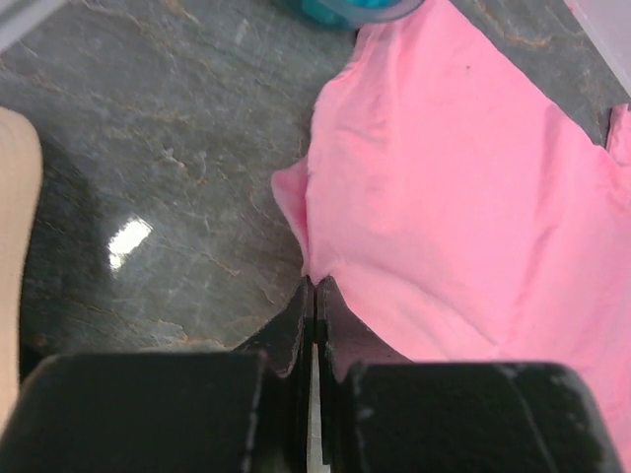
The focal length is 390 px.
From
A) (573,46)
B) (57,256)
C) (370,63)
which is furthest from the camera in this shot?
(573,46)

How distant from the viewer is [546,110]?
1.501 ft

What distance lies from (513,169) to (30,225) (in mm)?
441

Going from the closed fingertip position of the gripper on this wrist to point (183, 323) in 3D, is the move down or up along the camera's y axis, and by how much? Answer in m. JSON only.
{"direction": "down", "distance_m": 0.049}

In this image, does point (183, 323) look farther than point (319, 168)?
No

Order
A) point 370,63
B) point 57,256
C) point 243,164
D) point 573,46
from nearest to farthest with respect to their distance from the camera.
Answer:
point 57,256
point 243,164
point 370,63
point 573,46

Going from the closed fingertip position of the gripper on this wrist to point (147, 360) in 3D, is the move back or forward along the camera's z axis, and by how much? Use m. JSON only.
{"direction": "back", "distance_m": 0.115}

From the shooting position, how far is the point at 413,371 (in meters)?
0.03

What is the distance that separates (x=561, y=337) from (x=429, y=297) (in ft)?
0.66

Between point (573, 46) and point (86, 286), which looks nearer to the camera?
point (86, 286)

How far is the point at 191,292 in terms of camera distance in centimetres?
30.8

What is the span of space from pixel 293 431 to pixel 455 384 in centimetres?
3.7

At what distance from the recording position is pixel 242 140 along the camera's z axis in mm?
328

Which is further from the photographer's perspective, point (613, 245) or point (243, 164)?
point (613, 245)

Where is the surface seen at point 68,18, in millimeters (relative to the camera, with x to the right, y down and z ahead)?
(-188, -164, 285)

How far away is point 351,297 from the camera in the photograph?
336mm

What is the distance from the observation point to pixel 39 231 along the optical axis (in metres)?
0.27

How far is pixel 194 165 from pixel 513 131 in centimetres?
35.0

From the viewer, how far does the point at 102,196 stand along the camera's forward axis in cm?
28.8

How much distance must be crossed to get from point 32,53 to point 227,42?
5.60 inches

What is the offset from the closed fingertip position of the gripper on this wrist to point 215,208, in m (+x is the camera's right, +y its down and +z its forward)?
(-0.085, -0.043, 0.168)

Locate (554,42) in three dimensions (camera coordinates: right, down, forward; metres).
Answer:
(0.288, -0.241, 0.471)

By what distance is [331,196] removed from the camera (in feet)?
1.10

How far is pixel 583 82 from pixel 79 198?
578 millimetres

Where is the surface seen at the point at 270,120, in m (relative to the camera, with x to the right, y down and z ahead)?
(-0.044, -0.103, 0.337)

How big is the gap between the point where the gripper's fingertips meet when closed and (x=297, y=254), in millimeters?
193

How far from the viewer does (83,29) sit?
0.29 metres
